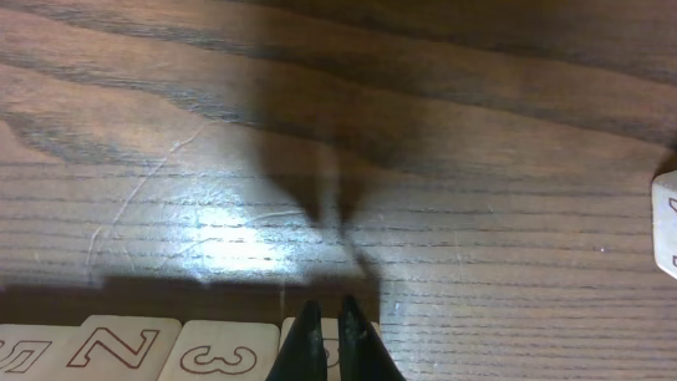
Query: Give me the depth of the surface at [233, 84]. Round it.
Result: about 10 centimetres
Query: How far away does the surface at [21, 25] sit from the point where this was shot? Round it.
Result: about 9 centimetres
Query: Let me know the depth of the surface at [543, 89]. Round it.
Result: about 11 centimetres
Query: Work out how far the surface at [61, 24] is from the camera's viewpoint. Round it.
Result: about 10 centimetres
Query: Camera-to-surface at [249, 115] range? Round it.
Result: about 10 centimetres
Query: Is the surface at [606, 136] at less than 20 centimetres from the camera? (yes/no)
Result: yes
